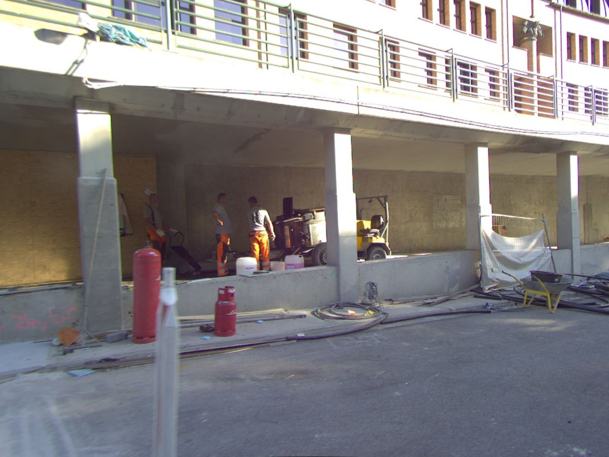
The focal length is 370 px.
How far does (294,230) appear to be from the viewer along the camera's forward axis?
28.6 ft

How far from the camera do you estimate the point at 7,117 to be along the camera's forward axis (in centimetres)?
612

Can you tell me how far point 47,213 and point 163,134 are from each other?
3195mm

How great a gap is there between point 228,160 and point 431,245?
8.70m

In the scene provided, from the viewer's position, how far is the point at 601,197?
20.8 metres

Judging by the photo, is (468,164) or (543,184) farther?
(543,184)

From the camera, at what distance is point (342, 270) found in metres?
7.16

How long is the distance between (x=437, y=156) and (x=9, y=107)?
35.0 feet

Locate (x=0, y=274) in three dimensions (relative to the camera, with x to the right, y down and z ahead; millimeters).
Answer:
(-6245, 901, 7864)

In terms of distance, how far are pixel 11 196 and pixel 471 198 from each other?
10.3 m

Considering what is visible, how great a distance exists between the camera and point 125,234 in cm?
897

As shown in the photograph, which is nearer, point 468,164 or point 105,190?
point 105,190

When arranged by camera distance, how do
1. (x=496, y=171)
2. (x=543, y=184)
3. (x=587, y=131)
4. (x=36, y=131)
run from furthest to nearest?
(x=543, y=184) > (x=496, y=171) > (x=587, y=131) > (x=36, y=131)

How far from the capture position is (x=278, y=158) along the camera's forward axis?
10838 millimetres

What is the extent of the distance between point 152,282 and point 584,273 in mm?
11782

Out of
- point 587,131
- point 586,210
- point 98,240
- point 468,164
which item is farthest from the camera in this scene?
point 586,210

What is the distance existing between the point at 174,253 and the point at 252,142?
9.88 ft

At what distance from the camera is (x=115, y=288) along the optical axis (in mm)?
5192

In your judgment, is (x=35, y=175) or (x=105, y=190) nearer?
(x=105, y=190)

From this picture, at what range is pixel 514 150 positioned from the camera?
1176 centimetres

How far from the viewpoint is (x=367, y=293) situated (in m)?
7.14

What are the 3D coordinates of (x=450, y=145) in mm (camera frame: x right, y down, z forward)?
(4051, -2218, 10352)

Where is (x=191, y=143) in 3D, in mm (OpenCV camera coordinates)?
(-2521, -1827, 8441)
